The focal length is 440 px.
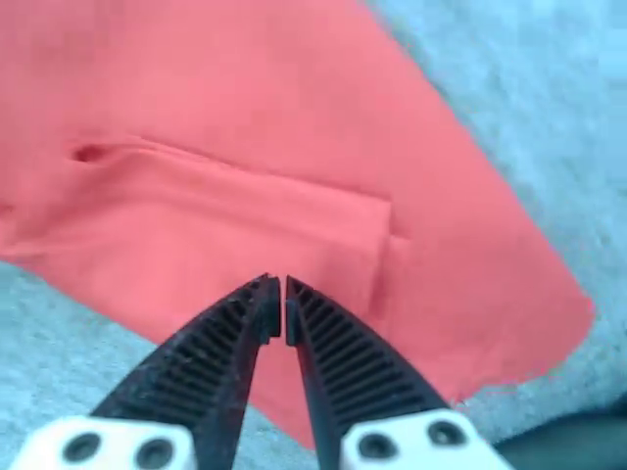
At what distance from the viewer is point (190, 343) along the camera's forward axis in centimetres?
10.2

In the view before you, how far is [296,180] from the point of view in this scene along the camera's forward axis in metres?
0.146

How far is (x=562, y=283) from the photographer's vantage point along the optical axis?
16.5cm

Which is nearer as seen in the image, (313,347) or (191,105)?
(313,347)

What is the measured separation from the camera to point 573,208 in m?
0.154

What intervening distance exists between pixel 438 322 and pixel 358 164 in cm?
6.7

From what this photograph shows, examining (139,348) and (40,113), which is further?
(139,348)

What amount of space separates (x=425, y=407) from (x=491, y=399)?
0.130 m

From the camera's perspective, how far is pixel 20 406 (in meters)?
0.201

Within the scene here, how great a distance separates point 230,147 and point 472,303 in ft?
0.337

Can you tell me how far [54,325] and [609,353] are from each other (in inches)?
8.89

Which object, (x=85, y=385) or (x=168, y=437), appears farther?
(x=85, y=385)

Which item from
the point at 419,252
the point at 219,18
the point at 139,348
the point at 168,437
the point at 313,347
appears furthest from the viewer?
the point at 139,348

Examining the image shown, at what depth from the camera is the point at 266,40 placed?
0.132 meters

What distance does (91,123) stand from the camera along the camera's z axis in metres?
0.141

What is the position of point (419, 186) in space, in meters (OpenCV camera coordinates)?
(0.037, -0.015, 0.150)

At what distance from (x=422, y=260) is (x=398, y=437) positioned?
3.56 inches

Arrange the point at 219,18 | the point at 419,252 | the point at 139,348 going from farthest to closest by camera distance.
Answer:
the point at 139,348
the point at 419,252
the point at 219,18

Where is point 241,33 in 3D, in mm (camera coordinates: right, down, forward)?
(-20, -58, 131)

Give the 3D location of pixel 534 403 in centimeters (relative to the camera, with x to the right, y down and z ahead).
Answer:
(9.9, 7.6, 19.5)

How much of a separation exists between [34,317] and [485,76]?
18.7cm

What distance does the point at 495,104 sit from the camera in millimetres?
139

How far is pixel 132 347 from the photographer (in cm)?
18.4
